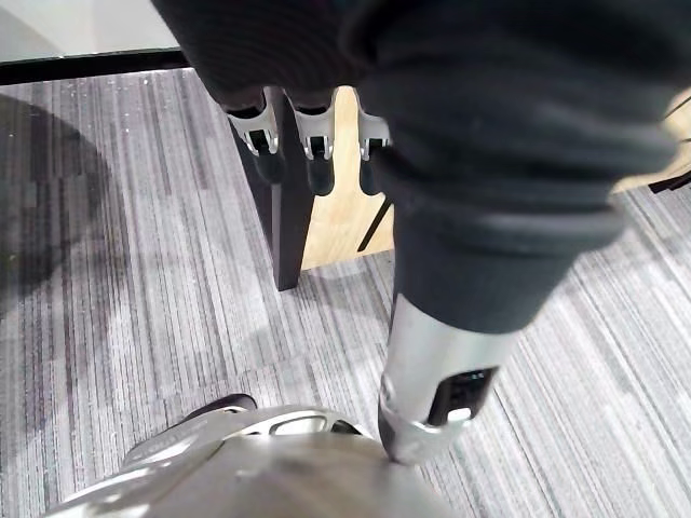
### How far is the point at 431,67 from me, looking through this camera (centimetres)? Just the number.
4.6

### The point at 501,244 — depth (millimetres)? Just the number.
49

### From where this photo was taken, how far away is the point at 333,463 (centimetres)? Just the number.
10.8

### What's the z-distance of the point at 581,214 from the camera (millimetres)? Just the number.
50

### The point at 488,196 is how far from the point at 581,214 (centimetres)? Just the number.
1.5

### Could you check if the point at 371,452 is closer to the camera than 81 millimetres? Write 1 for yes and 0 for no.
0

